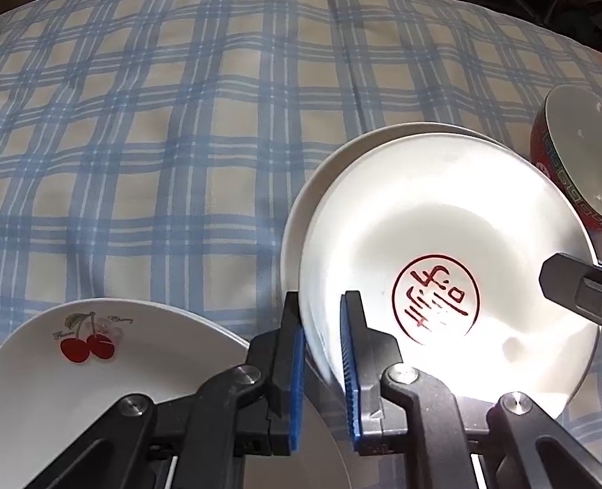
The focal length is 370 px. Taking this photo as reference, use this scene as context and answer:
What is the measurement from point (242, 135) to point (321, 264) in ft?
0.40

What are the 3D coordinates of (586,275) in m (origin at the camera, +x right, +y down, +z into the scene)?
(0.102, 0.014, 0.103)

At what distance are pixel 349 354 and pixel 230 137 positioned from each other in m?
0.16

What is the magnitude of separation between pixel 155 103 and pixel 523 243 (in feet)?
0.76

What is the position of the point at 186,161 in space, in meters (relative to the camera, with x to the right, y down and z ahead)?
(-0.067, -0.047, 0.203)

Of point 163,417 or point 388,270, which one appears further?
point 388,270

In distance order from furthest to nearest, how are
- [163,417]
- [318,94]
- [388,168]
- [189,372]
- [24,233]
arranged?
[318,94], [24,233], [189,372], [388,168], [163,417]

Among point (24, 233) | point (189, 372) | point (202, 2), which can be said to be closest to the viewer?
point (189, 372)

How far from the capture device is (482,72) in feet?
0.86

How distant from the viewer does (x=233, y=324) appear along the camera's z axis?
0.18 metres

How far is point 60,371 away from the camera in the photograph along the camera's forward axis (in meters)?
0.15

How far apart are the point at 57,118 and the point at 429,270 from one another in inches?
10.46

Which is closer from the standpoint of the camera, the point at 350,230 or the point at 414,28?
the point at 350,230

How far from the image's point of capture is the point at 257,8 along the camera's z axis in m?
0.26

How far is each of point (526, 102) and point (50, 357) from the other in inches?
14.88

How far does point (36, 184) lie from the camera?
0.19 m

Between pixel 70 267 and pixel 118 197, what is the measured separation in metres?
0.05

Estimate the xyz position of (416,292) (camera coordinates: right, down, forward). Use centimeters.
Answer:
(4.8, 2.1, 14.9)

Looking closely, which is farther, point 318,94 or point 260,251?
point 318,94

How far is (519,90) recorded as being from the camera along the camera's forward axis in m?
0.26

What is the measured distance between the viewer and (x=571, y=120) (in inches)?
8.03

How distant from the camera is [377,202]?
13.8 centimetres

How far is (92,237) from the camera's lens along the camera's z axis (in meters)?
0.19
